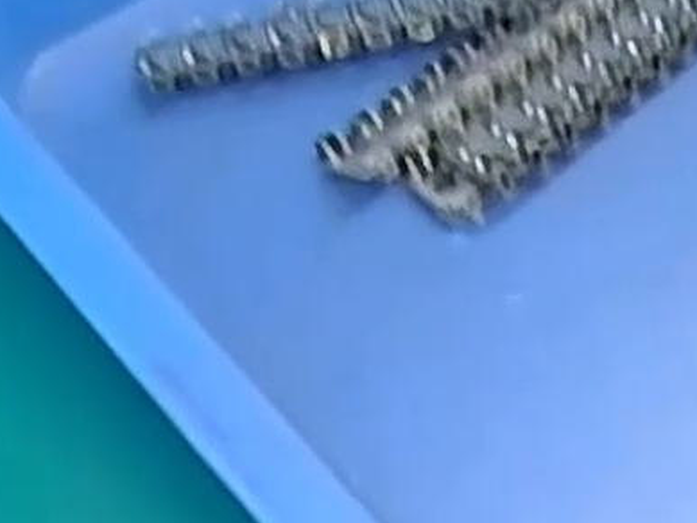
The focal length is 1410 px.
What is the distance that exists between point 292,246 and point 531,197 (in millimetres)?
58

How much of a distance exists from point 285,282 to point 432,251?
35 mm

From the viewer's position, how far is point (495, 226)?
13.10 inches

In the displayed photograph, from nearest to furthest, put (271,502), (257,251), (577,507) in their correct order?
(271,502)
(577,507)
(257,251)

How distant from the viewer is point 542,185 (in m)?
0.337

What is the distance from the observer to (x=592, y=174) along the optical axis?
1.111 feet

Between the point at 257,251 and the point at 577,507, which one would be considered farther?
the point at 257,251

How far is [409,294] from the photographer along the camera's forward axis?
324 mm

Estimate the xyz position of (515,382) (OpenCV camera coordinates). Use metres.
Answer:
(0.037, 0.027, 0.314)

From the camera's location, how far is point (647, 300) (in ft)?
1.068

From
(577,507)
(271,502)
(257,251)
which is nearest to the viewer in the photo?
(271,502)

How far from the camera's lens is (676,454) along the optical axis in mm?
305

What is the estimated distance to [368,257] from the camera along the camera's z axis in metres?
0.329

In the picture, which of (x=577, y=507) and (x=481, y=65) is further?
(x=481, y=65)

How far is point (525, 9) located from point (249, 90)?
0.242ft

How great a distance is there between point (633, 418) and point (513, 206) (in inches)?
2.31

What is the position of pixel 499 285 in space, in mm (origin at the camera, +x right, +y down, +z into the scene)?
(35, 6, 326)

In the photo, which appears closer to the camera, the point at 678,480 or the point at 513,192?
the point at 678,480

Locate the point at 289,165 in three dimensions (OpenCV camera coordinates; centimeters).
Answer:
(-1.4, -2.3, 34.2)

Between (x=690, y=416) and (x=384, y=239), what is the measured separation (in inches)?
3.20

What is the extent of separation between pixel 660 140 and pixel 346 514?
0.448 ft

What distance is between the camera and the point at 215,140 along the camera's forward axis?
34.6 cm

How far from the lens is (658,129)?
346 millimetres
